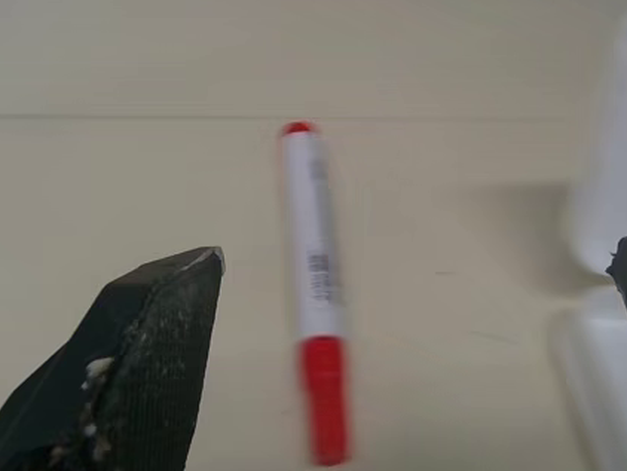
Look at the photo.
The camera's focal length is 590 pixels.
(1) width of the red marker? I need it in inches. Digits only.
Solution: 0.6
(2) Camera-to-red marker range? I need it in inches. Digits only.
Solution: 8.2
